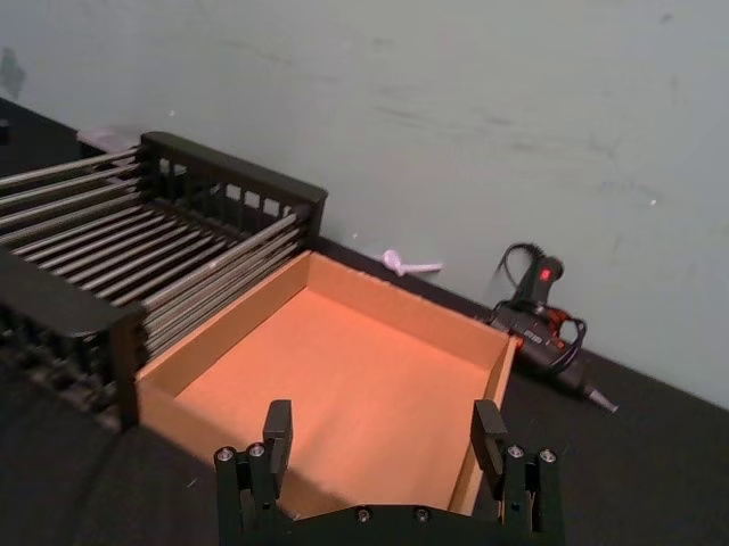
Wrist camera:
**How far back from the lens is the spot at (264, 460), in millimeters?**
151 millimeters

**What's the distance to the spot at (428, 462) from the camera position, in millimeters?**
295 millimeters

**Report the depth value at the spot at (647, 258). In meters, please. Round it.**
0.39 meters

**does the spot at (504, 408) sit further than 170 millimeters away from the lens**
Yes

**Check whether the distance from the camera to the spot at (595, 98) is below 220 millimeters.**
No

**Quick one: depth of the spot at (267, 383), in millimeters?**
325 millimeters

